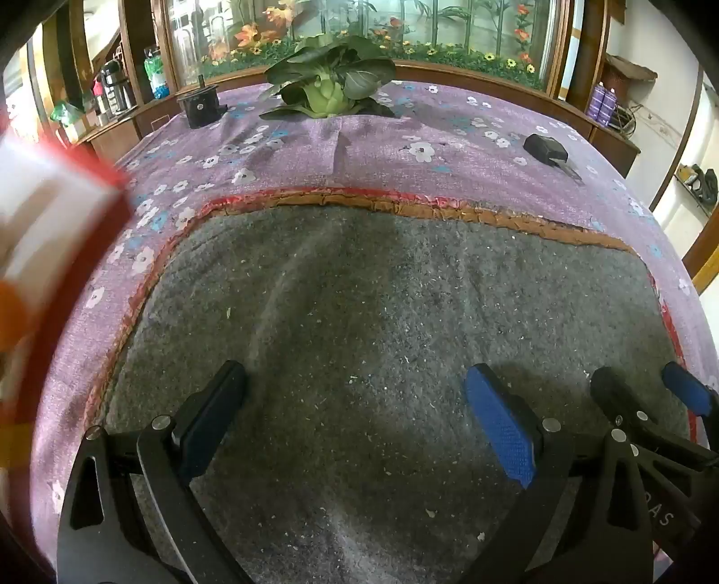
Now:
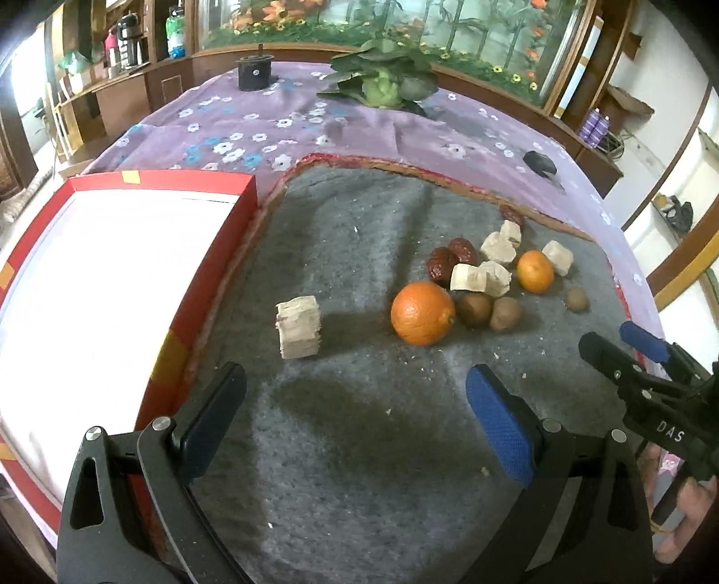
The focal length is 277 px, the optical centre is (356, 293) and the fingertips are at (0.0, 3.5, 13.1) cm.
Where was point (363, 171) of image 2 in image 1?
[262, 214]
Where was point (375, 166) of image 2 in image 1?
[281, 202]
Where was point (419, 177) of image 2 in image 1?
[345, 204]
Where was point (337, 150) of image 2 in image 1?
[247, 187]
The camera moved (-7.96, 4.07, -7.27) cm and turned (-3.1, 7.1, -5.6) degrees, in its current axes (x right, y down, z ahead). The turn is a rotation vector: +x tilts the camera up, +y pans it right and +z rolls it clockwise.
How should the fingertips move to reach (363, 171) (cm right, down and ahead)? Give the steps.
Match in image 1: (262, 214)
Lens distortion: small
With the camera's turn undone = (262, 214) rotated by (3.1, -7.1, 5.6) degrees = (229, 182)
Parallax in x = 229 − 363 = -134 px
Pixels from centre = 229 − 356 = -127 px
Depth = (focal length × move right − pixels from centre × move ahead) / parallax = (277 × (-7.96) − (-127) × (-7.27)) / (-134) = (-2204.92 − 923.29) / (-134) = -3128.21 / (-134) = 23.3 cm
Right of the camera ≈ 0.7 cm
Down from the camera ≈ -11.0 cm
Offset = (right, down, depth) − fingertips = (0.7, -11.0, 23.3) − (0.0, 3.5, 13.1) = (0.7, -14.5, 10.2) cm
Between the fingers? no
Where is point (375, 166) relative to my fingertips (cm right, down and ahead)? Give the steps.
Match in image 1: (281, 202)
Lens distortion: small
With the camera's turn undone = (281, 202) rotated by (3.1, -7.1, 5.6) degrees = (251, 172)
Parallax in x = 251 − 375 = -124 px
Pixels from centre = 251 − 356 = -105 px
Depth = (focal length × move right − pixels from centre × move ahead) / parallax = (277 × (-7.96) − (-105) × (-7.27)) / (-124) = (-2204.92 − 763.35) / (-124) = -2968.27 / (-124) = 23.9 cm
Right of the camera ≈ 1.8 cm
Down from the camera ≈ -11.8 cm
Offset = (right, down, depth) − fingertips = (1.8, -11.8, 23.9) − (0.0, 3.5, 13.1) = (1.8, -15.3, 10.8) cm
Between the fingers? no
